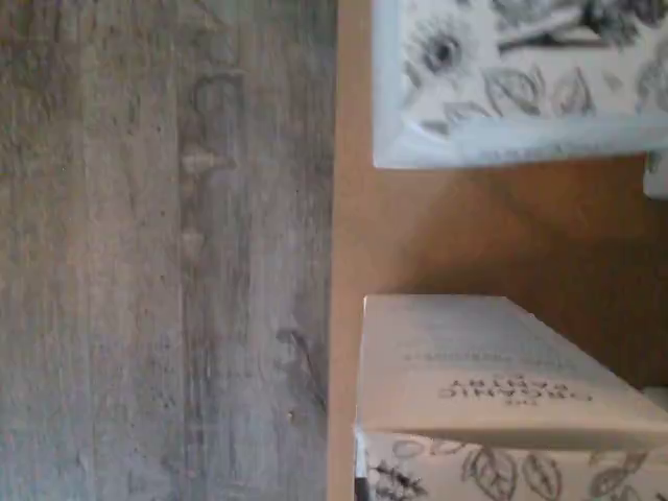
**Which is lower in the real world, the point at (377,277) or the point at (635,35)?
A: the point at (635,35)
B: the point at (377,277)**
B: the point at (377,277)

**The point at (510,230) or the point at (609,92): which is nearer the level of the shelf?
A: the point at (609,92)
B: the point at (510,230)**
B: the point at (510,230)

